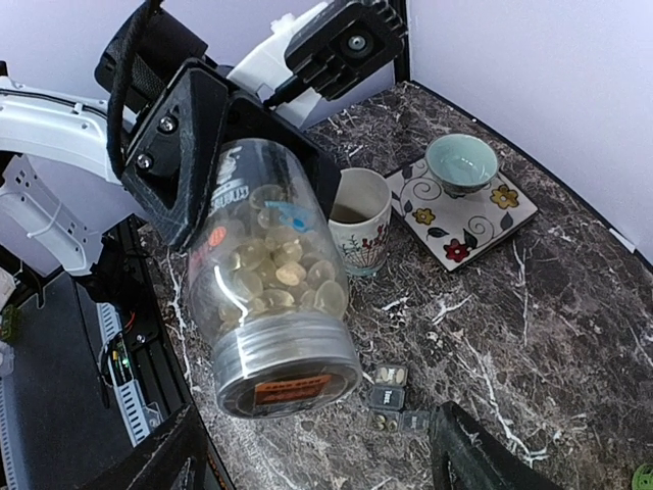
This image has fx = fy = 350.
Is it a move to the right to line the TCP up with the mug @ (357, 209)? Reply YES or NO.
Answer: YES
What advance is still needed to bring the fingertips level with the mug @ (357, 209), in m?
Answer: Close to 0.382 metres.
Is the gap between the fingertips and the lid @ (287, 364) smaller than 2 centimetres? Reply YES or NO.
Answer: NO
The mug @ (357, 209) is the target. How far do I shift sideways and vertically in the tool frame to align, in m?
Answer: Shift 0.053 metres right and 0.071 metres down.
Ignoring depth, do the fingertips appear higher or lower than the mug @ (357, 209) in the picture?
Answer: The fingertips are lower in the picture.
